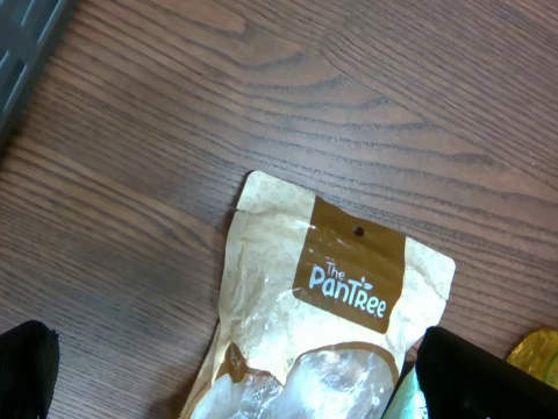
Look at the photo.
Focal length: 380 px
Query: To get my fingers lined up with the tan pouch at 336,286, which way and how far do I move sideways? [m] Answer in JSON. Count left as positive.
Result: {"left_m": -0.060}
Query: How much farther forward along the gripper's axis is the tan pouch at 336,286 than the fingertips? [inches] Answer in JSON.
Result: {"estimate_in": 4.1}
